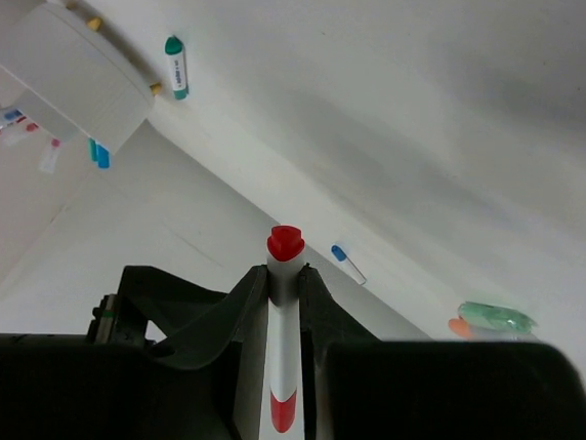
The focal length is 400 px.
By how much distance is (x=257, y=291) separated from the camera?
0.11 meters

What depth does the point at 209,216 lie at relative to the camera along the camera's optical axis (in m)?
0.84

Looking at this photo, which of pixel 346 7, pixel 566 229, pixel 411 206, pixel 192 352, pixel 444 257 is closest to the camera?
pixel 192 352

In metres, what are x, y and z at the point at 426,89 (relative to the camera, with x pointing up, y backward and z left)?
(0.052, -0.159, -0.053)

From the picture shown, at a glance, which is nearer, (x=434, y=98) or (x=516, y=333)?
(x=434, y=98)

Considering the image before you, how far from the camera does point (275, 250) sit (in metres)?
0.14

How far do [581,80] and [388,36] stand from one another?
0.07 metres

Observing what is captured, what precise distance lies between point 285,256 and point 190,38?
217mm

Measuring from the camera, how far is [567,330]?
275mm

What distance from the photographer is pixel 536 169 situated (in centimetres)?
15.5

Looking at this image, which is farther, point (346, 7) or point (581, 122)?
point (346, 7)

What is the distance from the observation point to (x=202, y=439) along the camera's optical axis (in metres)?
0.06

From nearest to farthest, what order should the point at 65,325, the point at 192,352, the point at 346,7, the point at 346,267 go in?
the point at 192,352 → the point at 346,7 → the point at 346,267 → the point at 65,325

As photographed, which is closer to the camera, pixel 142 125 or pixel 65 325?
pixel 65 325

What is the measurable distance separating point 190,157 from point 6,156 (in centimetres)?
32.4

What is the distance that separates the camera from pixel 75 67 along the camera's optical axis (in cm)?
37.9

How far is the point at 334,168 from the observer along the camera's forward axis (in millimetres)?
316

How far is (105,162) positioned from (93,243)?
0.47 m

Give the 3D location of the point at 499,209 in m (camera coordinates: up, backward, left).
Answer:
(0.005, -0.199, -0.104)

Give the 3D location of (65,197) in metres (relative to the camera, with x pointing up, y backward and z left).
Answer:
(0.048, -0.855, 0.483)

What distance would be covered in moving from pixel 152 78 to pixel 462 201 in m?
0.40

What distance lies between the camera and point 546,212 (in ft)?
0.57

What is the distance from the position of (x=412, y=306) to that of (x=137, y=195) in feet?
1.97
